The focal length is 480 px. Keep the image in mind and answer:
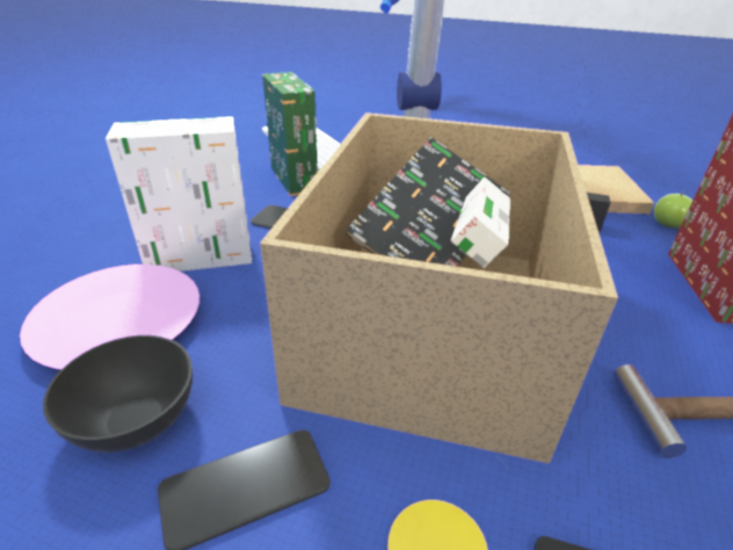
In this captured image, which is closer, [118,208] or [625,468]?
[625,468]

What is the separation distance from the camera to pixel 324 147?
117.7 cm

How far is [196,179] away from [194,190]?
0.74 inches

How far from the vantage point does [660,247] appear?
0.86 metres

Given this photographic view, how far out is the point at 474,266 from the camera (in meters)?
0.80

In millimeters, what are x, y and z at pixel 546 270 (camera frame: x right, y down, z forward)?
(238, -5, 636)

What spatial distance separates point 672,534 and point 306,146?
0.81 metres

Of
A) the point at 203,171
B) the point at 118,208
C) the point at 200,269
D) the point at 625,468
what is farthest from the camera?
the point at 118,208

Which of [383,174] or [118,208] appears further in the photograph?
[118,208]

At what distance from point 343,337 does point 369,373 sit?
0.167 ft

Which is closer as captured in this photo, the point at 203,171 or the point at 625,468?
the point at 625,468

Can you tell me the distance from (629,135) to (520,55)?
42.90 inches

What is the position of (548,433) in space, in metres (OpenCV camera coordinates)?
(0.180, 0.157, 0.478)

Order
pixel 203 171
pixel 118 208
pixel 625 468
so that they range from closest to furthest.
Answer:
pixel 625 468, pixel 203 171, pixel 118 208

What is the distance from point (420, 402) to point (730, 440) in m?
0.35

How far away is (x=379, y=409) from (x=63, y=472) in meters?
0.33

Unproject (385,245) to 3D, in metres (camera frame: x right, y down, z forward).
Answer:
(0.024, -0.037, 0.607)

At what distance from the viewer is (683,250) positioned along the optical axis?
31.32 inches

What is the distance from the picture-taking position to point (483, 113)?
149.6 cm

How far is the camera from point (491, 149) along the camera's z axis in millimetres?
724

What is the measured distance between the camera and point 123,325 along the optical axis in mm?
656

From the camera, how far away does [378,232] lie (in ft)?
2.01

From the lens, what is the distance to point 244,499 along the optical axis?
45.5 cm
